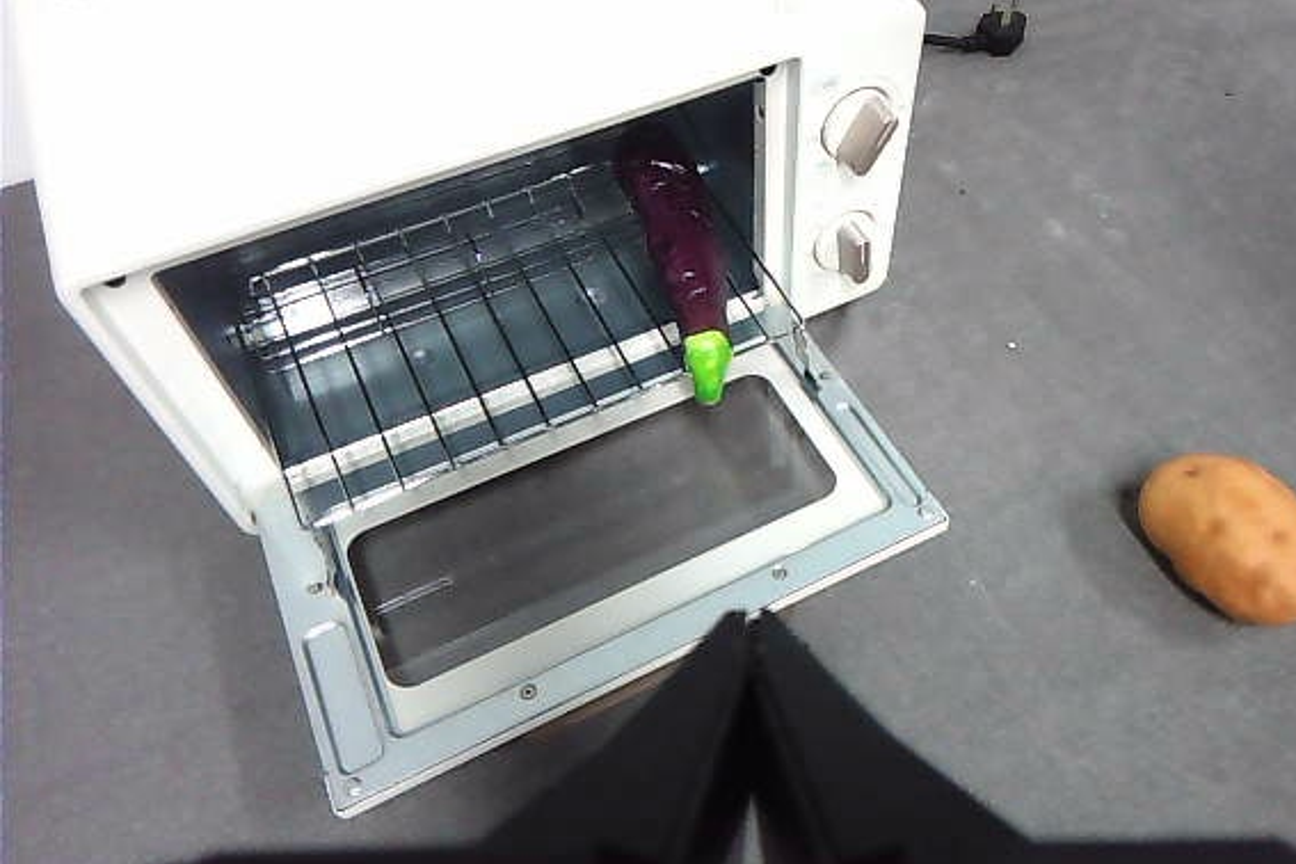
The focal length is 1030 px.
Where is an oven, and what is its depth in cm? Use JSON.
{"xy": [410, 49], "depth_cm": 43.7}
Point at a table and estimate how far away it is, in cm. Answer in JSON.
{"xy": [1096, 184], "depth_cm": 68.7}
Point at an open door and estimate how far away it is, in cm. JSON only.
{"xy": [595, 547], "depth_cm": 53.3}
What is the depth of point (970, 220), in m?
0.67
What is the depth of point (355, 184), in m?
0.39
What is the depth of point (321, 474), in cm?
50.0
